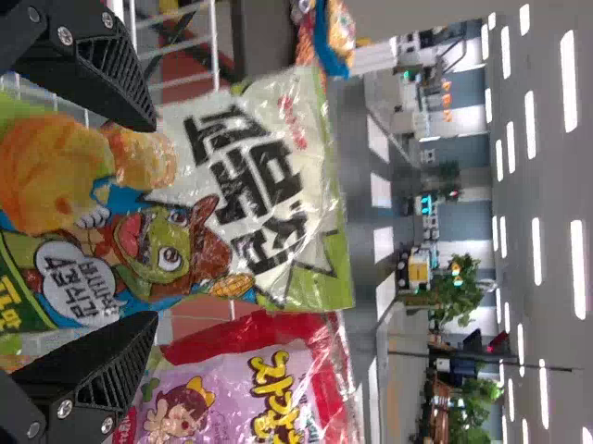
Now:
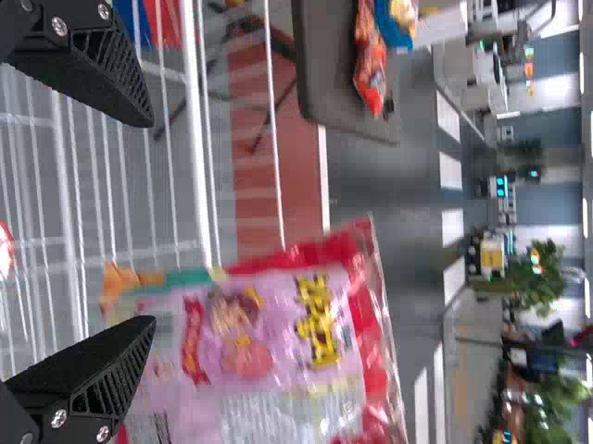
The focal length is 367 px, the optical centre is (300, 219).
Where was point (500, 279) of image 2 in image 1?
[426, 292]
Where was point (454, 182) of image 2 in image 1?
[384, 201]
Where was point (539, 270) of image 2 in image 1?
[459, 282]
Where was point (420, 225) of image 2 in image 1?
[354, 243]
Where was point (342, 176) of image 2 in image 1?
hidden
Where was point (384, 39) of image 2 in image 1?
[324, 66]
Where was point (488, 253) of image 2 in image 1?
[415, 268]
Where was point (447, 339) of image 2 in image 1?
[381, 352]
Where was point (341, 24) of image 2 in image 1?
[281, 50]
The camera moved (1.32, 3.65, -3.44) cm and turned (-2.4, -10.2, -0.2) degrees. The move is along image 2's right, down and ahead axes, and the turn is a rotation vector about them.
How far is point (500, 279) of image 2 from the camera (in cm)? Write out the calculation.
Match in image 1: (426, 292)
Lens distortion: small
Without the rotation = (426, 292) rotated by (2.4, 10.2, 0.2) degrees = (503, 282)
Parallax in x = 503 - 500 = 3 px, too small to triangulate
Estimated depth ≈ 668.8 cm
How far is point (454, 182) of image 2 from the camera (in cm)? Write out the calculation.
Match in image 1: (384, 201)
Lens distortion: small
Without the rotation = (384, 201) rotated by (2.4, 10.2, 0.2) degrees = (457, 184)
Parallax in x = 457 - 454 = 3 px, too small to triangulate
Estimated depth ≈ 599.5 cm
